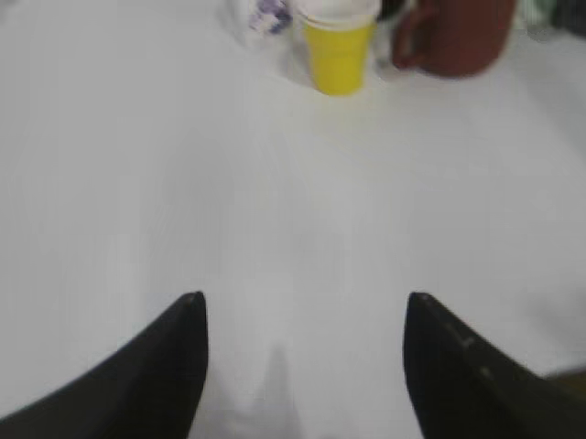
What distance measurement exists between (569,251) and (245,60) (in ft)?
1.12

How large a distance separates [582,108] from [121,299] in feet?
1.34

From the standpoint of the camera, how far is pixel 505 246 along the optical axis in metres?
0.32

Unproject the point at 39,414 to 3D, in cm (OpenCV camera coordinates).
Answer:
(-3.7, 3.1, 6.6)

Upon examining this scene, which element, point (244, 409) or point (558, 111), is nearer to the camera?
point (244, 409)

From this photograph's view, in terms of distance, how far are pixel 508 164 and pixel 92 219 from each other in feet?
1.10

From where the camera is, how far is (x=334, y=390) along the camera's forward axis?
10.50 inches

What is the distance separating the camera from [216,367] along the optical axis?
0.916 feet

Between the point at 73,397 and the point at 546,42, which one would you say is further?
the point at 546,42

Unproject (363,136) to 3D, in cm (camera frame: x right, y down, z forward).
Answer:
(6.2, -5.9, 39.5)

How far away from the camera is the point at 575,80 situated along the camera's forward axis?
0.42 m

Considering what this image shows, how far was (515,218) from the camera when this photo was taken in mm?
332

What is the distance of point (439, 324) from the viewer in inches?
3.71

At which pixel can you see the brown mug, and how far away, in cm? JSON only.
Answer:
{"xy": [455, 37], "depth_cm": 39.9}

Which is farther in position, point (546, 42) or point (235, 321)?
point (546, 42)

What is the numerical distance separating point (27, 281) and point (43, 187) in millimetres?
91

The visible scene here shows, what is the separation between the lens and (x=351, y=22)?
0.36 m

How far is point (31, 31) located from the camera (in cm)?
53.1
